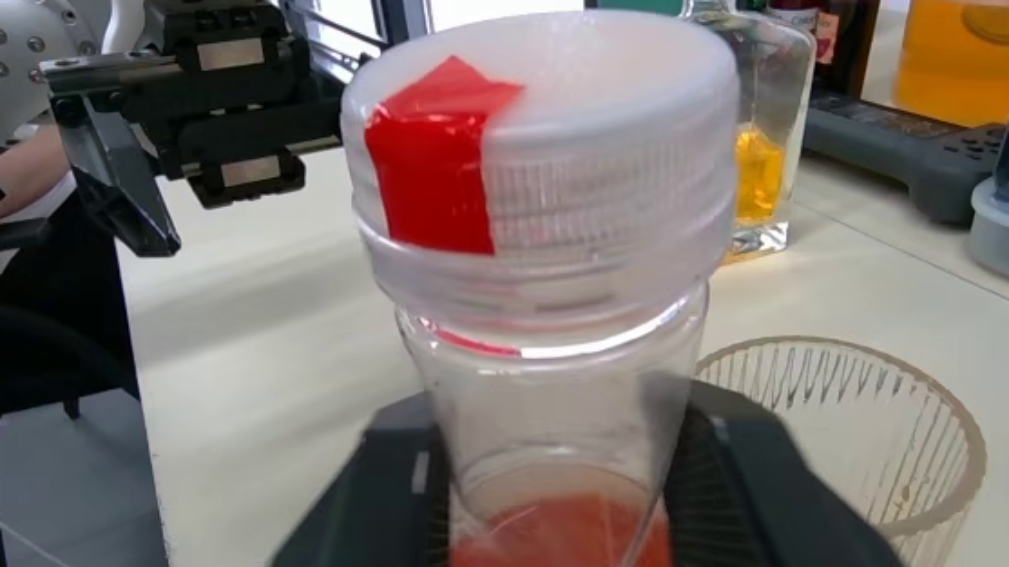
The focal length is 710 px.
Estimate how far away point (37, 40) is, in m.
0.280
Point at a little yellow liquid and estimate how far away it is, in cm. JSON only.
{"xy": [982, 29], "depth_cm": 45.6}
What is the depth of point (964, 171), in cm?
37.5
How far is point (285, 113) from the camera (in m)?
0.219
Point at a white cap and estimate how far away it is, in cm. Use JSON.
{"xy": [596, 171], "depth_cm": 6.0}
